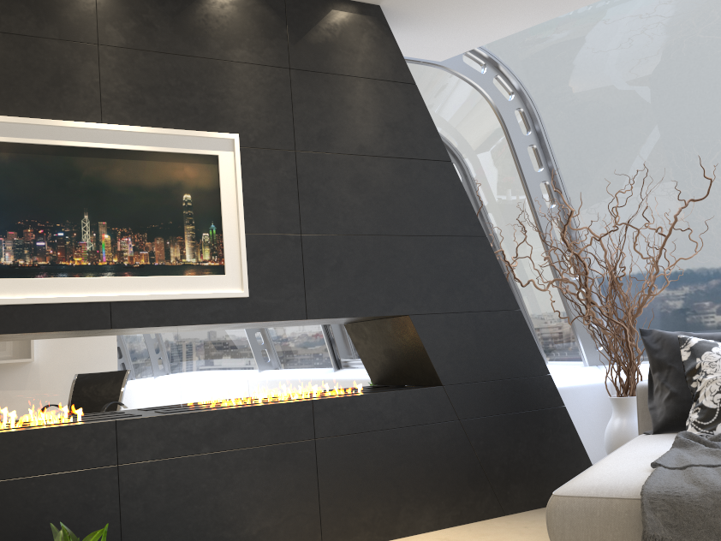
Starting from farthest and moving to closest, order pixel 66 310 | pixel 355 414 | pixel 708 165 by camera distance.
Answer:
pixel 708 165 → pixel 355 414 → pixel 66 310

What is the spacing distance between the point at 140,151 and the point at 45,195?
0.48 meters

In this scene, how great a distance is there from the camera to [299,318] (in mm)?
3796

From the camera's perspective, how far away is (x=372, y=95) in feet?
13.7

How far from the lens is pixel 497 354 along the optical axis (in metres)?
4.40

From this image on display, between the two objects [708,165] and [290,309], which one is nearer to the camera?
[290,309]

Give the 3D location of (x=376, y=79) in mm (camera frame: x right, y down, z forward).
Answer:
(86, -1054, 4217)

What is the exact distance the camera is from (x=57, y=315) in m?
3.22

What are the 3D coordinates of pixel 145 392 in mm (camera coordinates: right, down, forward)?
(-1072, 607, 3732)

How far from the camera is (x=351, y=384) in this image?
13.5 feet

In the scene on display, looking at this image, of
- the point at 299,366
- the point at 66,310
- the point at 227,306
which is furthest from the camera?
the point at 299,366

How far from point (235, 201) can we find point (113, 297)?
2.49ft

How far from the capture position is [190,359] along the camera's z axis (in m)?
3.87

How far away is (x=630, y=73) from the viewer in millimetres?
5488

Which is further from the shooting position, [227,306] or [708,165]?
[708,165]

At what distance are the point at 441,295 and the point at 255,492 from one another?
1.48 meters

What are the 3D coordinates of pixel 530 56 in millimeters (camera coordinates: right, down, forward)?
(1261, -1593, 5733)

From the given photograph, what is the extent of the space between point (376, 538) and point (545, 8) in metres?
3.15

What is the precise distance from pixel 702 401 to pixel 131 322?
2.70m

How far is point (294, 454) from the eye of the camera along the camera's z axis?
3688 millimetres

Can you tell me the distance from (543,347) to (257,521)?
9.86 ft

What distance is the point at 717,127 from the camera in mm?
5262

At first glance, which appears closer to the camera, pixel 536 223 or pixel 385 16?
pixel 385 16
